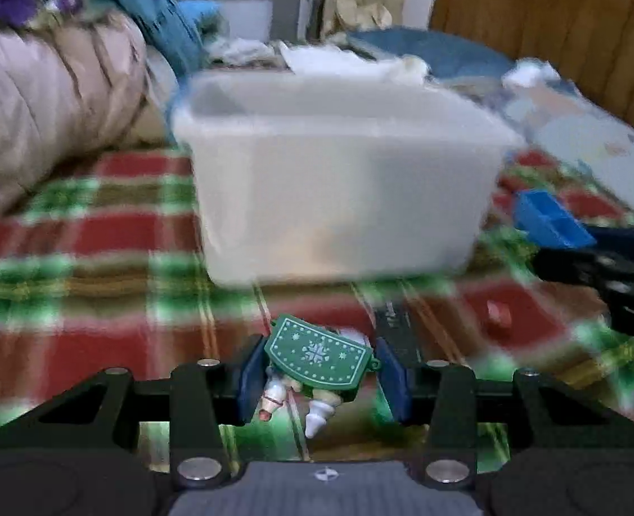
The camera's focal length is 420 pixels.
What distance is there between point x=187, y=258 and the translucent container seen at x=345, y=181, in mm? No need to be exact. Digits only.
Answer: 160
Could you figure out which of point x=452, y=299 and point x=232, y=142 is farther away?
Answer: point x=452, y=299
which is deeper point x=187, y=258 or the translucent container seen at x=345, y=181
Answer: point x=187, y=258
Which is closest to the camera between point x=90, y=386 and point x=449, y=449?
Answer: point x=449, y=449
